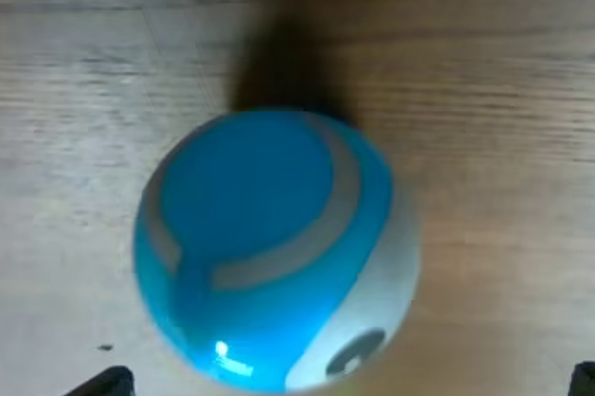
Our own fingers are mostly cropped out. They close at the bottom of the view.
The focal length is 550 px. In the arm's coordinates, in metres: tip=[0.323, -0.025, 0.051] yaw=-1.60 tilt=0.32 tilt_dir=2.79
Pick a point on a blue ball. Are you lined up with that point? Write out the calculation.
Blue ball: pixel (277, 243)
Spot straight below the gripper: (358, 354)
Error right in the picture ≈ -0.015 m
Error up in the picture ≈ 0.021 m
Picture right, in the arm's axes = (cos(yaw), sin(yaw)) = (cos(-1.60), sin(-1.60)) = (-0.029, -1.000)
Picture up, in the arm's axes = (-sin(yaw), cos(yaw)) = (1.000, -0.029)
Move = error right × picture right + error up × picture up = -0.015 × (-0.029, -1.000) + 0.021 × (1.000, -0.029) = (0.021, 0.014) m
Target = tip + move = (0.323, -0.025) + (0.021, 0.014) = (0.344, -0.011) m
Length of the move = √(0.021² + 0.014²) = 0.025 m
Lined up (within 0.02 m)? 0.025 ≥ 0.02, so no
